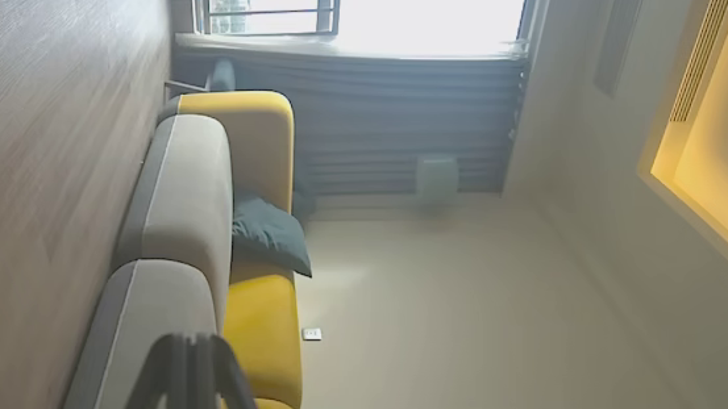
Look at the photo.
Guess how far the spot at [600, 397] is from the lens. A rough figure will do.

The spot at [600, 397] sits about 10 ft away.

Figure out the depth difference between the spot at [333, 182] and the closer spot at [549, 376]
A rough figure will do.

I'd say 4 ft.

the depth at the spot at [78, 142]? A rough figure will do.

The depth is 5 ft.

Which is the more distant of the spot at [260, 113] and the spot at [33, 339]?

The spot at [260, 113] is farther.

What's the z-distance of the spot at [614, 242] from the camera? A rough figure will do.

Around 12 ft.

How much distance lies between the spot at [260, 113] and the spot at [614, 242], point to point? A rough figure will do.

They're about 7 ft apart.

